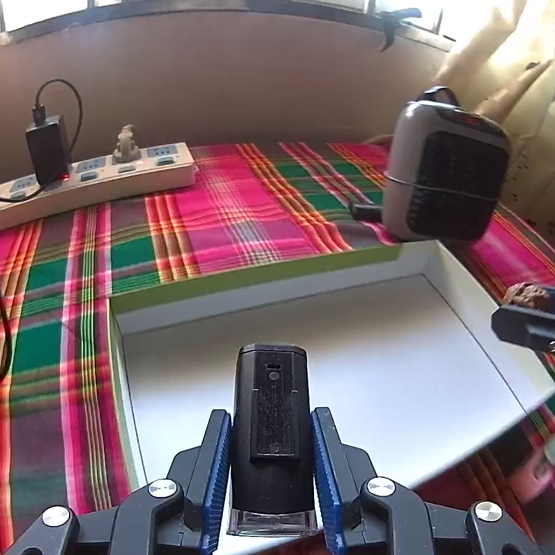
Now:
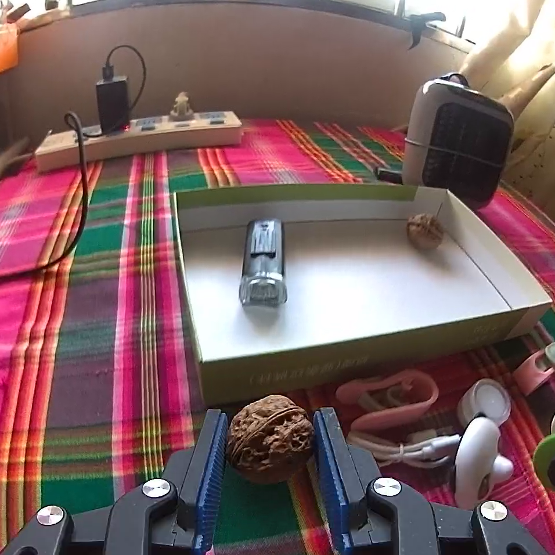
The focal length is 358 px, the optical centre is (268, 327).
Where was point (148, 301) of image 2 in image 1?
[95, 440]
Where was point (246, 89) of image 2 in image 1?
[200, 110]
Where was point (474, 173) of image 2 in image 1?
[465, 209]
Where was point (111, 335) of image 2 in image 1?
[62, 487]
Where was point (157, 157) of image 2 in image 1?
[100, 211]
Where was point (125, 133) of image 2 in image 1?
[63, 185]
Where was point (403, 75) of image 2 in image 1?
[375, 80]
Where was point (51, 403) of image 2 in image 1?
out of view
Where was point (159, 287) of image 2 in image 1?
[105, 419]
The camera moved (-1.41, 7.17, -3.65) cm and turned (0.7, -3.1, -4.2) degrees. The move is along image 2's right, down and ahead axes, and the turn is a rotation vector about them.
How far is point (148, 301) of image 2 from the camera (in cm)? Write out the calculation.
Same point in image 1: (95, 440)
Lens distortion: too large to triangulate
Depth by eye ≈ 21.0 cm
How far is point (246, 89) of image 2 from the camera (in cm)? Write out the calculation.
Same point in image 1: (200, 110)
Lens distortion: too large to triangulate
Depth by eye ≈ 49.3 cm
